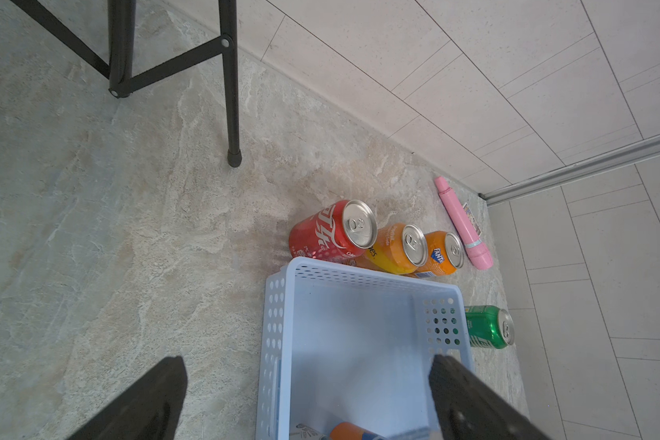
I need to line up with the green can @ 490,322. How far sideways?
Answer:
right by 28.8 cm
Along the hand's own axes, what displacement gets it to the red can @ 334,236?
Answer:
right by 2.8 cm; down by 6.4 cm; forward by 18.7 cm
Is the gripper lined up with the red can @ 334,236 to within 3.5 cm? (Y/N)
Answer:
N
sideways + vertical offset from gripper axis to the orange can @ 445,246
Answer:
right by 19.9 cm; down by 12.6 cm
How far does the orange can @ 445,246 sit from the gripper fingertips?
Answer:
35.3 cm
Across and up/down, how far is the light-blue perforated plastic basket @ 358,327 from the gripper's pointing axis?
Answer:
right by 7.3 cm; down by 23.1 cm
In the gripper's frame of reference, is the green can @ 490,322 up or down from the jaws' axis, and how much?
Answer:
down by 24.4 cm
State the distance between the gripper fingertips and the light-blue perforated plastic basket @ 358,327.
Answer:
32.7 cm
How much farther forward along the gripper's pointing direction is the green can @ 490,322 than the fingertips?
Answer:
24.0 cm
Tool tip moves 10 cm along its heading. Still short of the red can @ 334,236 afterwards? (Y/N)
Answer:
Y
